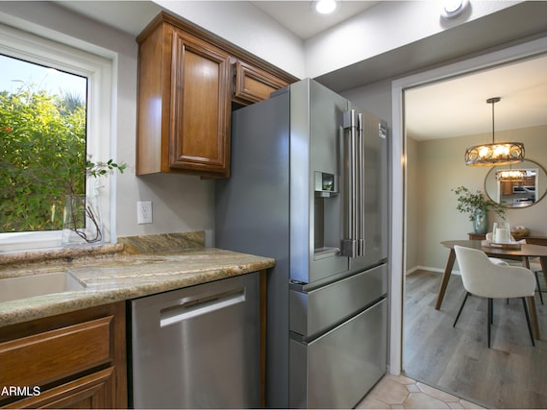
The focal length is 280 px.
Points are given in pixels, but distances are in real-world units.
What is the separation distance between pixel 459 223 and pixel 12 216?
355 centimetres

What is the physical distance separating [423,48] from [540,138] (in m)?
1.18

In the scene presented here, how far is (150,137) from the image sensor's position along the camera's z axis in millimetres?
1502

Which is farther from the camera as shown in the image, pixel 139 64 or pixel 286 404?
pixel 139 64

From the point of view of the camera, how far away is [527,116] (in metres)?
2.23

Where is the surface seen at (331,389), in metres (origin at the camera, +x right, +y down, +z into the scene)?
(0.30, 0.97, 1.44)

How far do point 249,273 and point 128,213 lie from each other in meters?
0.80

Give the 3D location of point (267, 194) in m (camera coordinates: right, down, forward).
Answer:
(-0.03, -0.06, 1.50)

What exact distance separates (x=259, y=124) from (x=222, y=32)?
0.57 meters

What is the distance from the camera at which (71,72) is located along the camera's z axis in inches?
61.0

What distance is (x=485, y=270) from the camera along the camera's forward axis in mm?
2222

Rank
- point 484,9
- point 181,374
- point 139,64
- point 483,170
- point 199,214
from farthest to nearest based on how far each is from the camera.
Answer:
point 483,170 > point 199,214 > point 139,64 > point 484,9 > point 181,374

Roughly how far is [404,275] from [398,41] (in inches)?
60.3

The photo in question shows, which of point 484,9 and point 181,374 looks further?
point 484,9

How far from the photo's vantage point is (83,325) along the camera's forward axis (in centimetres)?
91

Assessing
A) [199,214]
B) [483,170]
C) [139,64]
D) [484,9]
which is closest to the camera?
[484,9]

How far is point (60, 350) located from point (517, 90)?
3.24m

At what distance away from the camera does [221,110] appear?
1624 mm

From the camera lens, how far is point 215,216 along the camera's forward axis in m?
1.95

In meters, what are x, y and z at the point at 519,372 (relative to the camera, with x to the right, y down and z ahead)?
(1.72, 1.17, 1.89)

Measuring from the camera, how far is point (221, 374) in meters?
1.26

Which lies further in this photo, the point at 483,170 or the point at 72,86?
the point at 483,170

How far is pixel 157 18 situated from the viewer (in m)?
1.42
